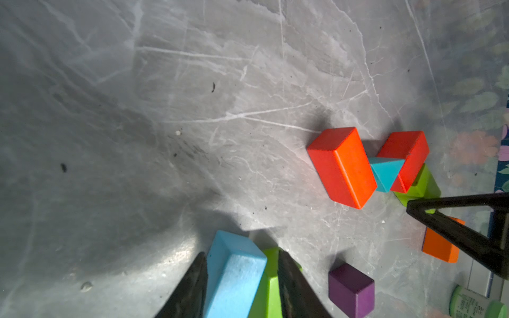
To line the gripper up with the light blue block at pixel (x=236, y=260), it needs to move 0.3 in to the left.
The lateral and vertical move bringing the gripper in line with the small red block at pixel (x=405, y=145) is 6.5 in to the right and 0.6 in up.
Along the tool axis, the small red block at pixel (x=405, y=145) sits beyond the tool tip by 4.4 in.
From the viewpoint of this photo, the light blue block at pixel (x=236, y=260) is 3.9 in away.
